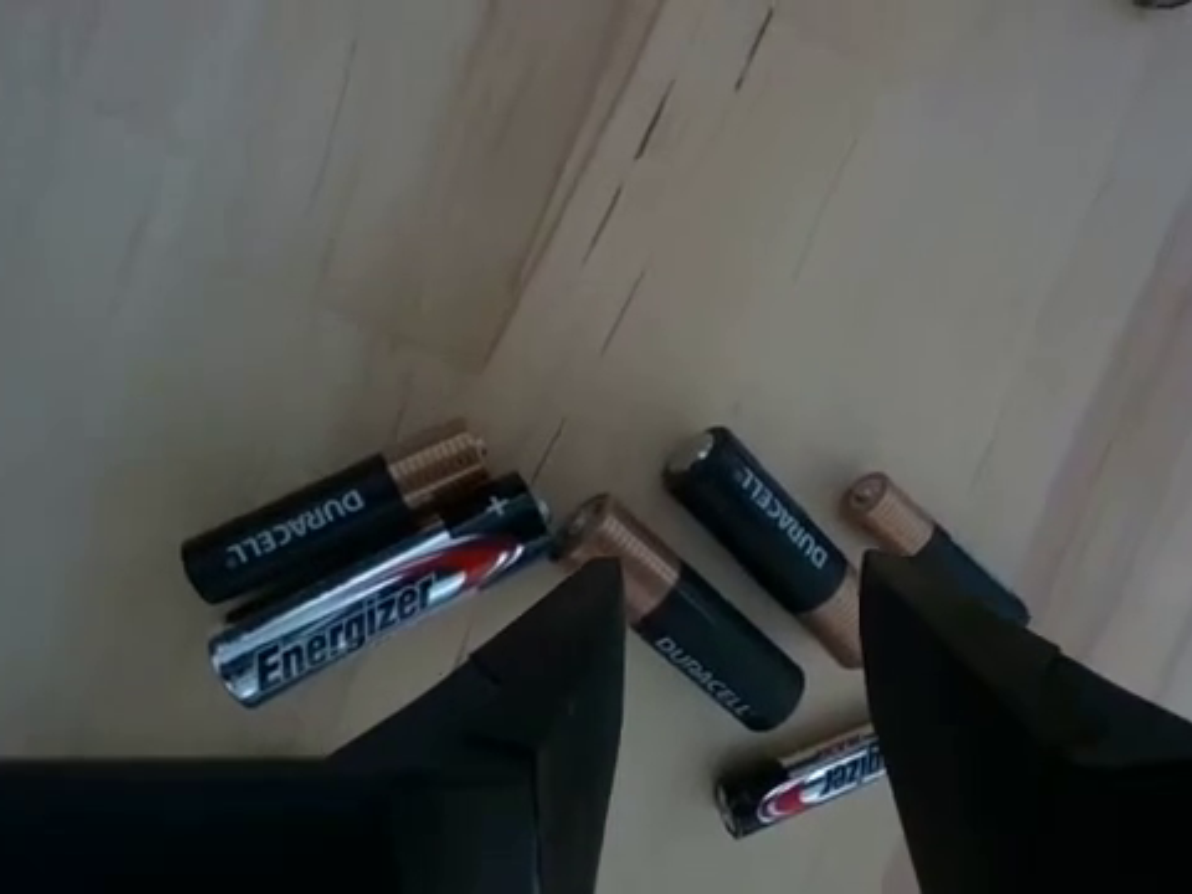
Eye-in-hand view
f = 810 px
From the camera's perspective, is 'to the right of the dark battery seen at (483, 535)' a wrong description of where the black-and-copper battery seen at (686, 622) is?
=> no
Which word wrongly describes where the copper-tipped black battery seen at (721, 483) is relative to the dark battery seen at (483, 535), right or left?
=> left
